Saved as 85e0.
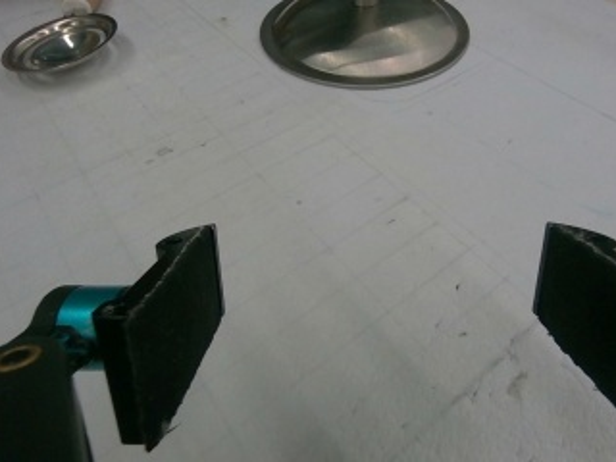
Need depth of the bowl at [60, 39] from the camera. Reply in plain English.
It's roughly 29.7 centimetres from the lens.
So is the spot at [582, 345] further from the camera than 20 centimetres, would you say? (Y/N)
N
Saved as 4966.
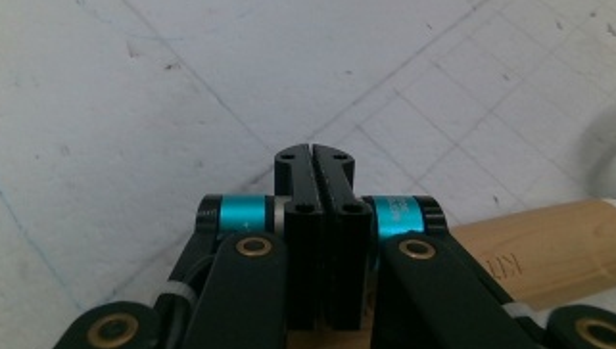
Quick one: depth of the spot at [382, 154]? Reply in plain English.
Looks like 12.9 centimetres.
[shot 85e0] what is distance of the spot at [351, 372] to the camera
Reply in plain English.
Around 15.0 centimetres.
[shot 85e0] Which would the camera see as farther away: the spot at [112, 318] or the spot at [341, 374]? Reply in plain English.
The spot at [341, 374] is farther.
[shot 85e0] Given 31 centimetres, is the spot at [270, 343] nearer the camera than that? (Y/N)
Y
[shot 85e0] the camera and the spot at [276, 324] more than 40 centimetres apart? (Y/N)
N
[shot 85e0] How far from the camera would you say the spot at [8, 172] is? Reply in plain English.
22.9 centimetres, roughly.
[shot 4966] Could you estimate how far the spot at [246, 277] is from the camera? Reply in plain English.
About 6.1 centimetres.
